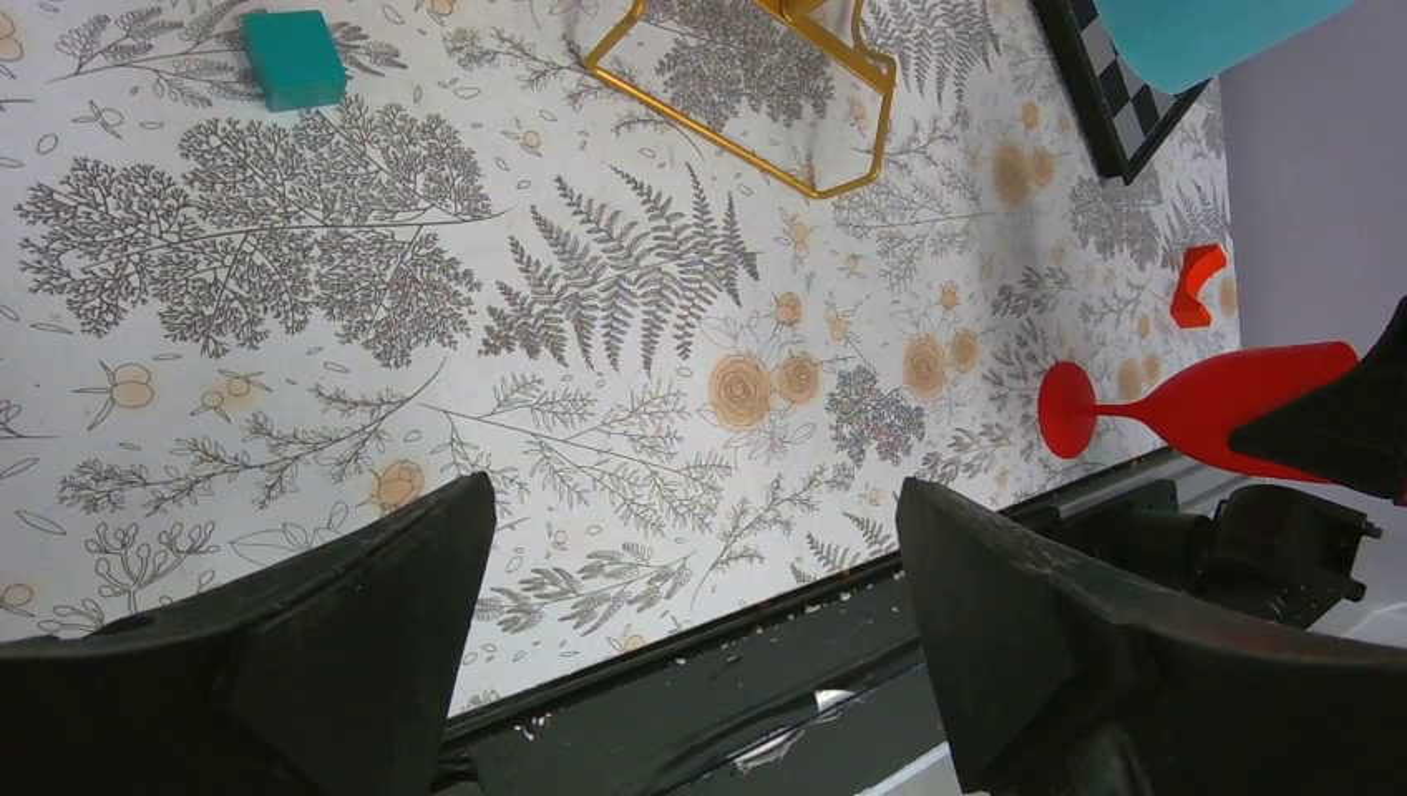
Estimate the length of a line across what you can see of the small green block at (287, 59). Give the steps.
Physical size ≈ 2.8 cm
Edges: (252, 64), (337, 53)
Apparent size = √((337 - 252)² + (64 - 53)²) = 86 px
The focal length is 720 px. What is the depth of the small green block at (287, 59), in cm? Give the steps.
Depth = focal length · physical size / apparent size = 720 · 2.8 / 86 = 23.4 cm
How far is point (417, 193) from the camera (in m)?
0.29
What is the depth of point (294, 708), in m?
0.08
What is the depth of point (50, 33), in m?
0.23
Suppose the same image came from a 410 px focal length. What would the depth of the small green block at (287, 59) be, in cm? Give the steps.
Depth = focal length · physical size / apparent size = 410 · 2.8 / 86 = 13.3 cm
